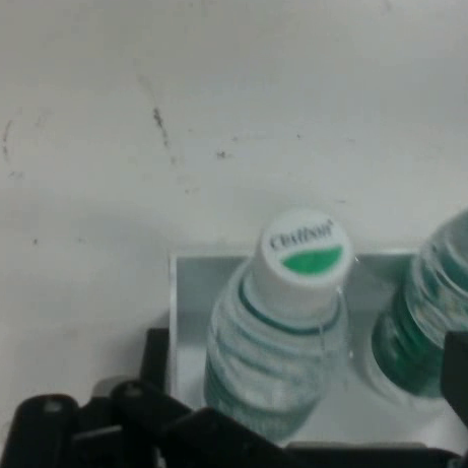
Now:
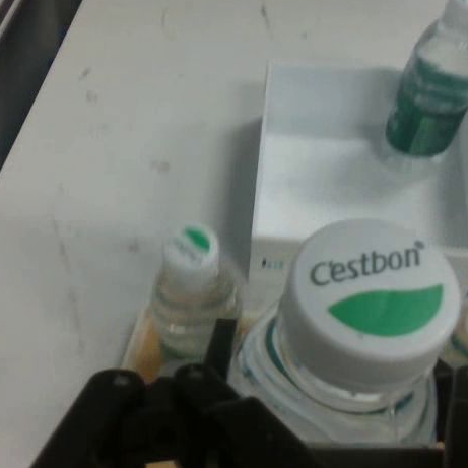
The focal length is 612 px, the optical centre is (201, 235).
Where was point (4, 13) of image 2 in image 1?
out of view
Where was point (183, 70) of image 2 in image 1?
[48, 240]
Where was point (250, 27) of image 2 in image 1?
[147, 155]
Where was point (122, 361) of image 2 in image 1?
out of view
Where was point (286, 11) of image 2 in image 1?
[199, 124]
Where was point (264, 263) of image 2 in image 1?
out of view
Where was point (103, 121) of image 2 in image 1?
out of view
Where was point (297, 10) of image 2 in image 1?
[215, 121]
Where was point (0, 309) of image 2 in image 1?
out of view
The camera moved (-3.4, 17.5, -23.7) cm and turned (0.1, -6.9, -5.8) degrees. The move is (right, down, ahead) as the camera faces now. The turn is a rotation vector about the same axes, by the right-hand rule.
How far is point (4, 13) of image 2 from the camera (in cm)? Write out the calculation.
Same point in image 1: out of view, so can't triangulate
Depth by eye: about 79.2 cm
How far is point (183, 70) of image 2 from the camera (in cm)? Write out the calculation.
Same point in image 1: (48, 240)
Lens distortion: small
Corrected for the turn = (48, 240) rotated by (-0.1, 6.9, 5.8) degrees = (124, 229)
Parallax in y = 229 - 70 = 159 px
Pixels from centre = 229 - 235 = -6 px
Depth = (focal length * move down - pixels from centre * move ahead) / parallax = (612 * 17.5 - (-6) * (-23.7)) / 159 = (10710 - 142.2) / 159 = 10567.8 / 159 = 66.5 cm
